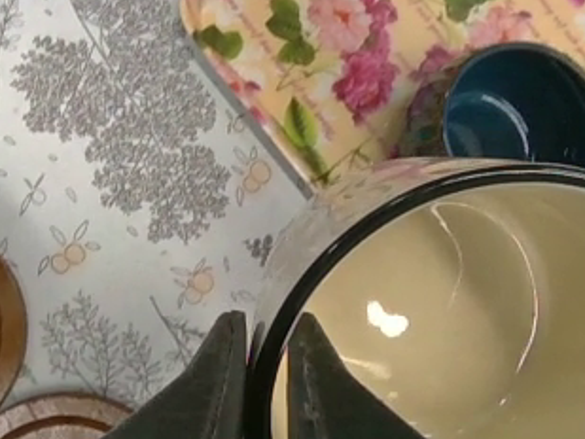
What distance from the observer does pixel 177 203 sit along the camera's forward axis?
1.163ft

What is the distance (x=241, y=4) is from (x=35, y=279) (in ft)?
0.540

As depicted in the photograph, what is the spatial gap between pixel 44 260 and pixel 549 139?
241mm

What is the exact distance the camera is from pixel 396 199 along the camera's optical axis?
0.121 metres

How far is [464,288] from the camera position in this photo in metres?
0.201

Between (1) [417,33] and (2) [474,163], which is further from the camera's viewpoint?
(1) [417,33]

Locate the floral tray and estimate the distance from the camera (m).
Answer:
(296, 17), 0.369 m

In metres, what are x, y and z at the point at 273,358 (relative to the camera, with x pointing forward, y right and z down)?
(0.121, -0.003, 0.023)

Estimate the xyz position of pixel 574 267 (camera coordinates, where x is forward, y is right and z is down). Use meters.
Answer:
(0.177, 0.067, 0.011)

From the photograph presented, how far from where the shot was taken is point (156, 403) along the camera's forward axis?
0.313 feet

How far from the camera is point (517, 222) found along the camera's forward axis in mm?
188

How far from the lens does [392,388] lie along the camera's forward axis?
7.95 inches

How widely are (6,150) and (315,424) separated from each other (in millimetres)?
296

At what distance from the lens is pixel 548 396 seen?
7.45 inches

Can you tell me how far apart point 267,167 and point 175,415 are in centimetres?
27.7

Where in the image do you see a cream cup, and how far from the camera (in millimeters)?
[542,320], 196 millimeters

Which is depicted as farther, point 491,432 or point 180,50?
point 180,50

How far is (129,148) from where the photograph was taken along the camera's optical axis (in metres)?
0.353

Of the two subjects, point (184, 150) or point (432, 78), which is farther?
point (184, 150)
